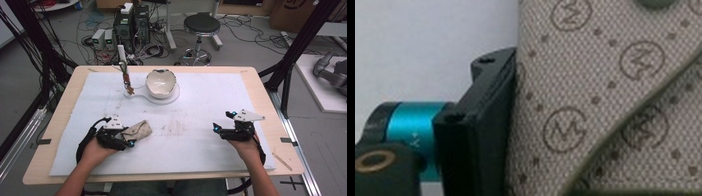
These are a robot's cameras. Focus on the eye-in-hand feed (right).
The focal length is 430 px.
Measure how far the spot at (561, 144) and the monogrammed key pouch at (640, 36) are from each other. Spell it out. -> Two centimetres.
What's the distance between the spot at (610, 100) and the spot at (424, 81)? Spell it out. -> Seven centimetres.
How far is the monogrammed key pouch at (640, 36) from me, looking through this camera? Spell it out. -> Seven centimetres.
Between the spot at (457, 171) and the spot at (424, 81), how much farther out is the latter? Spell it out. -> Five centimetres.
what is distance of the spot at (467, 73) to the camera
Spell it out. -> Twelve centimetres.
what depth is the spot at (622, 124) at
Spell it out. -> Seven centimetres.
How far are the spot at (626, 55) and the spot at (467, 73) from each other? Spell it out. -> Six centimetres.
